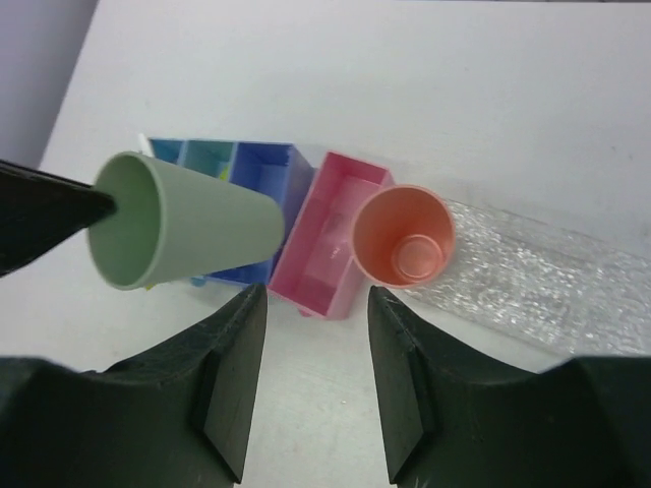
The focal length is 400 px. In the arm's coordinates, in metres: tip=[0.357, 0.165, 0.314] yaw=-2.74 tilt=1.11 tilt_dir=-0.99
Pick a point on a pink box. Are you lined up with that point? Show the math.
Pink box: at (317, 277)
Going straight down, the gripper lands at: (412, 316)
Error right in the image: about -0.109 m
Error up in the image: about 0.047 m
Image right, in the arm's axes = (cos(yaw), sin(yaw)) = (cos(-2.74), sin(-2.74)) = (-0.920, -0.391)
Image up, in the arm's axes = (-sin(yaw), cos(yaw)) = (0.391, -0.920)
Move = error right * image right + error up * image up = -0.109 * (-0.920, -0.391) + 0.047 * (0.391, -0.920) = (0.119, -0.001) m
Target = tip + move = (0.357, 0.165) + (0.119, -0.001) = (0.476, 0.164) m
Length of the move = sqrt(0.119^2 + (-0.001)^2) = 0.119 m
Lined up (within 0.02 m)? 0.119 >= 0.02, so no
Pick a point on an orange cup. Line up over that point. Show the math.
Orange cup: at (403, 228)
Going straight down, the gripper lands at: (412, 316)
Error right in the image: about -0.002 m
Error up in the image: about 0.092 m
Image right, in the arm's axes = (cos(yaw), sin(yaw)) = (cos(-2.74), sin(-2.74)) = (-0.920, -0.391)
Image up, in the arm's axes = (-sin(yaw), cos(yaw)) = (0.391, -0.920)
Move = error right * image right + error up * image up = -0.002 * (-0.920, -0.391) + 0.092 * (0.391, -0.920) = (0.038, -0.084) m
Target = tip + move = (0.357, 0.165) + (0.038, -0.084) = (0.395, 0.081) m
Length of the move = sqrt(0.038^2 + (-0.084)^2) = 0.092 m
Already lined up (within 0.02 m)? 0.092 >= 0.02, so no
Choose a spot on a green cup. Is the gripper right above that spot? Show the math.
Green cup: at (184, 223)
Going straight down, the gripper lands at: (412, 316)
Error right in the image: about -0.104 m
Error up in the image: about 0.049 m
Image right, in the arm's axes = (cos(yaw), sin(yaw)) = (cos(-2.74), sin(-2.74)) = (-0.920, -0.391)
Image up, in the arm's axes = (-sin(yaw), cos(yaw)) = (0.391, -0.920)
Move = error right * image right + error up * image up = -0.104 * (-0.920, -0.391) + 0.049 * (0.391, -0.920) = (0.115, -0.004) m
Target = tip + move = (0.357, 0.165) + (0.115, -0.004) = (0.472, 0.161) m
Length of the move = sqrt(0.115^2 + (-0.004)^2) = 0.115 m
Lined up (within 0.02 m)? 0.115 >= 0.02, so no
